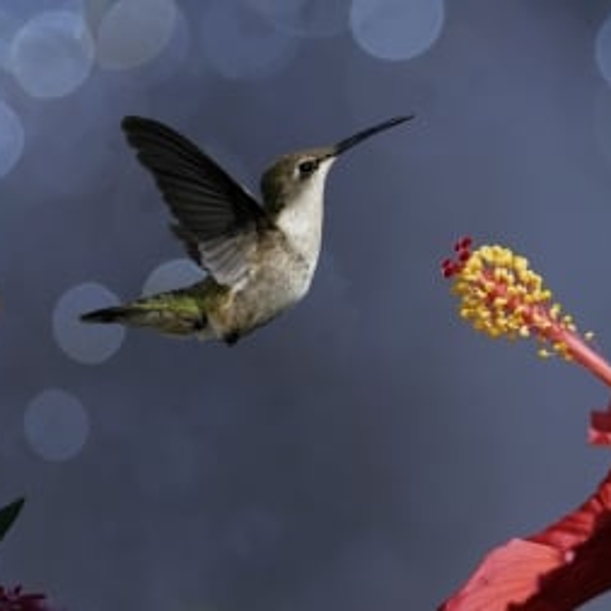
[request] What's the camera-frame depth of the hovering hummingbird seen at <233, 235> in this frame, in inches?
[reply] About 21.2 inches.
